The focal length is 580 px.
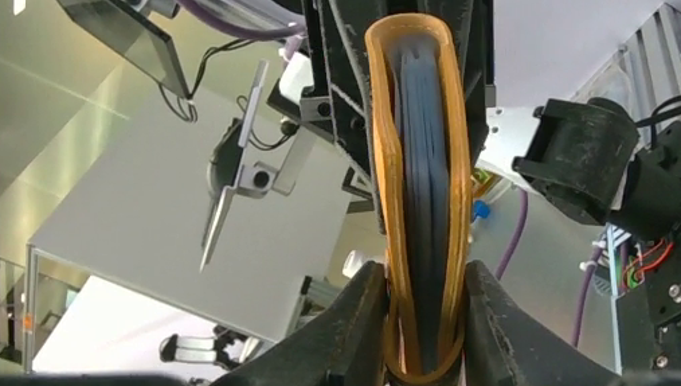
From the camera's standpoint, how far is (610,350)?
473 millimetres

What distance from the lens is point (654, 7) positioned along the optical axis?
2.112 ft

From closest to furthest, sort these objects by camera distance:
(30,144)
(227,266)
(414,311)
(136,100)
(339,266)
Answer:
(414,311) < (227,266) < (339,266) < (136,100) < (30,144)

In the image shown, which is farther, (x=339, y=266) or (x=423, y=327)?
(x=339, y=266)

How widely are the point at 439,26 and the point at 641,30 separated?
2.157ft

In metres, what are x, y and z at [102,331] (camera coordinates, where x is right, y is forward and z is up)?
(-1.096, 2.901, -0.650)

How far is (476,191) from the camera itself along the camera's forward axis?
923 mm

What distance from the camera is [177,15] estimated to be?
821 millimetres

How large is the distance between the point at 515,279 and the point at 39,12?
115.78 inches

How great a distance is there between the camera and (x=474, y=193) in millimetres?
924

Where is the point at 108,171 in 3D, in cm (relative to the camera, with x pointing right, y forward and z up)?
(-87.5, 237.7, 8.2)

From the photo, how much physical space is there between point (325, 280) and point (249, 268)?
1.034 ft

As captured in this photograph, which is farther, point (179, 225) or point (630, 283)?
point (179, 225)

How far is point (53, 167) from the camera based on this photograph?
12.592 ft

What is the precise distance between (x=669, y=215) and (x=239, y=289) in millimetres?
2016

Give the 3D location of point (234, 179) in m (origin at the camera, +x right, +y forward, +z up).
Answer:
(-0.121, 0.707, 0.016)

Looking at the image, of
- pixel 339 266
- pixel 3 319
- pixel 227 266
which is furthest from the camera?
pixel 3 319

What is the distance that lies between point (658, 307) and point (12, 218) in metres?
4.644

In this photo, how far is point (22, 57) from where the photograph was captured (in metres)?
3.211

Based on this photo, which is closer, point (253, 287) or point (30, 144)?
point (253, 287)

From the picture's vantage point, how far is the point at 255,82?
2.527 ft

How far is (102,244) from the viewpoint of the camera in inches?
88.26

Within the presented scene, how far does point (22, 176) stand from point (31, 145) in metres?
0.349
